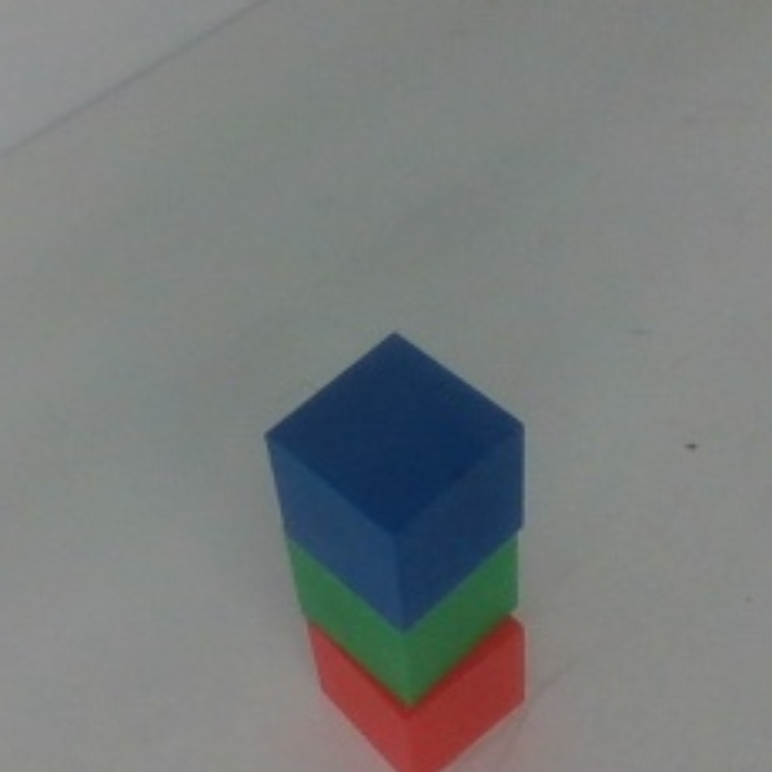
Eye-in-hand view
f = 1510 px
the blue cube near (x=396, y=456) depth (from camera) (centimetres) = 40.7
object width the blue cube near (x=396, y=456) (centimetres) = 6.8
